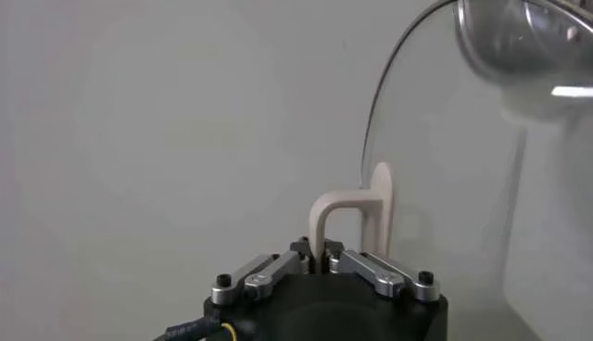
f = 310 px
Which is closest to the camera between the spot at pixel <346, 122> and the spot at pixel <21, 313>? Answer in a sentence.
Weighing the spot at pixel <346, 122> against the spot at pixel <21, 313> for camera distance, the nearer is the spot at pixel <346, 122>.
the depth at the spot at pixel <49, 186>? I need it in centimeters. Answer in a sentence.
From the lens, the spot at pixel <49, 186> is about 66.4cm away.
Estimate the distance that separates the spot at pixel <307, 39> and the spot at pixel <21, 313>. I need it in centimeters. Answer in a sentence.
Between the spot at pixel <307, 39> and the spot at pixel <21, 313>, the distance is 94.9cm.
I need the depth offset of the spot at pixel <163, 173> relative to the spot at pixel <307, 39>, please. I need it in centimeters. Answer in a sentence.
With the spot at pixel <307, 39> set to zero depth, the spot at pixel <163, 173> sits at 9.7cm.
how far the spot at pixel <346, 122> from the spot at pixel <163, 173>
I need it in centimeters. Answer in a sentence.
The estimated distance from the spot at pixel <163, 173> to the spot at pixel <346, 122> is 38.3cm.
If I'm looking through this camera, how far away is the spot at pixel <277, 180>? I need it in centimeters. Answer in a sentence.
The distance from the camera to the spot at pixel <277, 180> is 59.3cm.
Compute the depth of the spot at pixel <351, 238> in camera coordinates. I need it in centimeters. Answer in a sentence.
Relative to the camera, the spot at pixel <351, 238> sits at a depth of 60.9cm.
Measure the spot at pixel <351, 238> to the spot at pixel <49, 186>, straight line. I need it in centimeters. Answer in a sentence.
The estimated distance from the spot at pixel <49, 186> to the spot at pixel <351, 238> is 66.6cm.
